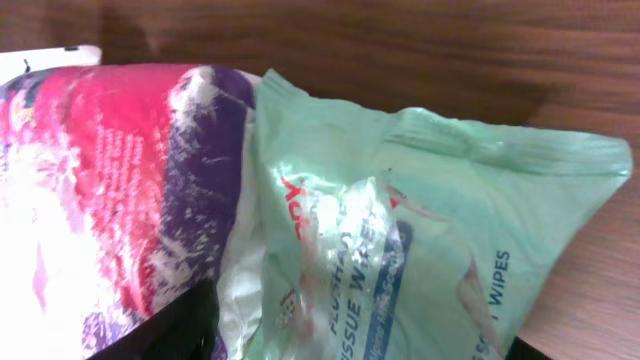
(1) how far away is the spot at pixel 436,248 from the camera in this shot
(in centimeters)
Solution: 7.4 centimeters.
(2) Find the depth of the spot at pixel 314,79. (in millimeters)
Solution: 117 millimeters.
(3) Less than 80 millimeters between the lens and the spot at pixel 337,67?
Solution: No.
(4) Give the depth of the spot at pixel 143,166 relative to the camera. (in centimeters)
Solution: 9.5 centimeters.
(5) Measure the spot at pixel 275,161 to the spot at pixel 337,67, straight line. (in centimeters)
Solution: 4.2 centimeters.
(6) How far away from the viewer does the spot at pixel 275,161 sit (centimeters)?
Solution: 9.5 centimeters.
